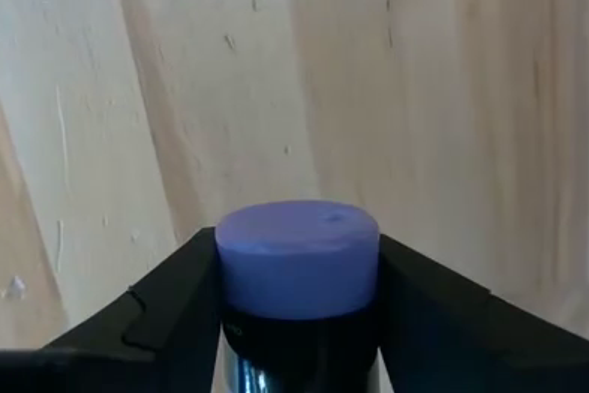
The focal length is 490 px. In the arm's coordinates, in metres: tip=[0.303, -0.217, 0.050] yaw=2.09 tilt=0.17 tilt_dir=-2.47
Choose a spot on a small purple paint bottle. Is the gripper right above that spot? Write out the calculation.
Small purple paint bottle: pixel (297, 245)
Going straight down, the gripper lands at: (295, 251)
Offset right in the picture ≈ -0.001 m
Offset up in the picture ≈ 0.010 m
Picture right, in the arm's axes = (cos(yaw), sin(yaw)) = (cos(2.09), sin(2.09)) = (-0.496, 0.868)
Picture up, in the arm's axes = (-sin(yaw), cos(yaw)) = (-0.868, -0.496)
Move = offset right × picture right + offset up × picture up = -0.001 × (-0.496, 0.868) + 0.010 × (-0.868, -0.496) = (-0.008, -0.006) m
Target = tip + move = (0.303, -0.217) + (-0.008, -0.006) = (0.295, -0.223) m
Length of the move = √((-0.008)² + (-0.006)²) = 0.010 m
Lined up (within 0.02 m)? 0.010 < 0.02, so yes
